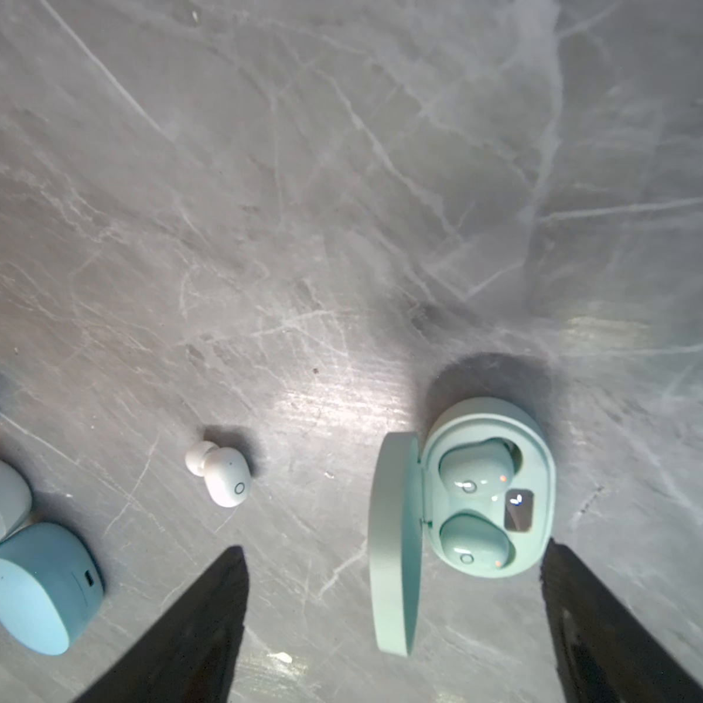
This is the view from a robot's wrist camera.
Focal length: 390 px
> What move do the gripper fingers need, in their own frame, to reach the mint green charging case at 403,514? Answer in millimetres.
1 to the right / 9 up / 8 forward
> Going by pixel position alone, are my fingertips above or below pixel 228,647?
Above.
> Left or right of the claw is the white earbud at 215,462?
left
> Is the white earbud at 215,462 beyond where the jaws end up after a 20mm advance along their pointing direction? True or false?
True.
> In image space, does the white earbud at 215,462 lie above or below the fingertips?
Above.
